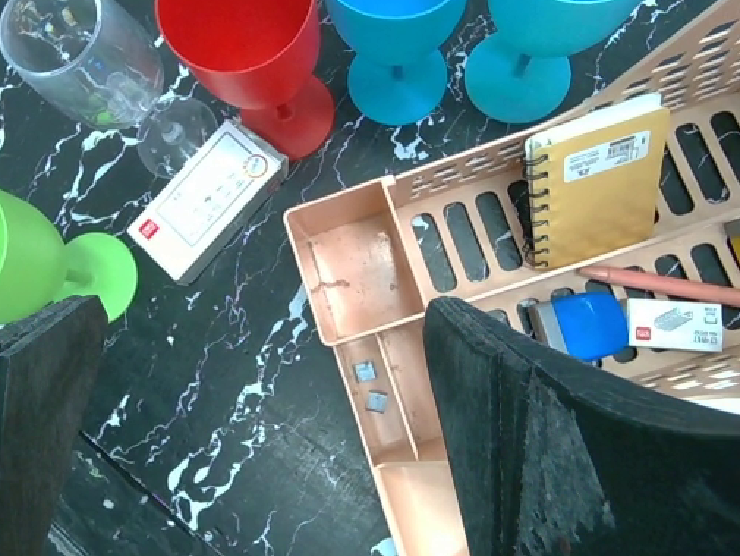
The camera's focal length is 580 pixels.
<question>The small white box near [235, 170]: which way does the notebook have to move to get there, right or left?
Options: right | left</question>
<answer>left</answer>
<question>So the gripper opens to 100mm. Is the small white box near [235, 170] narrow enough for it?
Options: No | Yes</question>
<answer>Yes</answer>
